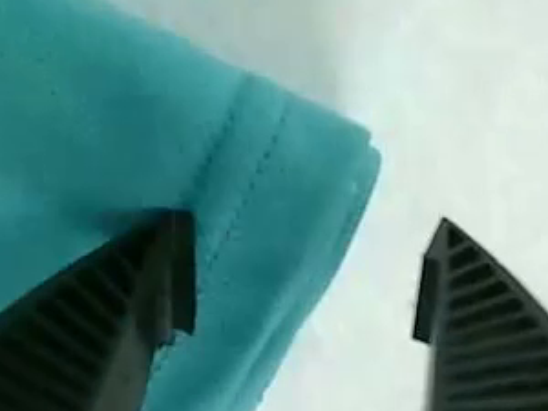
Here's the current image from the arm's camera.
[INFO] depth at the spot at pixel (481, 380): 9.7 cm
[INFO] depth at the spot at pixel (103, 148): 13.9 cm
[INFO] depth at the spot at pixel (539, 309): 11.0 cm
